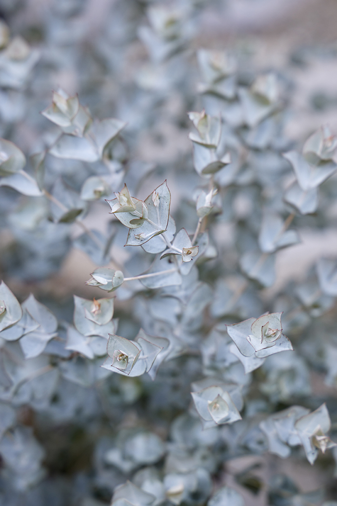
From the clustered leaf rosette at x=207, y=144 to the slender stem at x=150, y=275 it is 114 mm.
The direct distance between pixel x=144, y=169 and pixel x=214, y=69 works out to 126 mm.
In this image, the depth of the slender stem at x=150, y=275 is roughly 528 mm.
As far as I can tell, the clustered leaf rosette at x=207, y=144 is 549 mm from the camera.
From where the picture was taken, pixel x=252, y=336 is about 519 mm away.
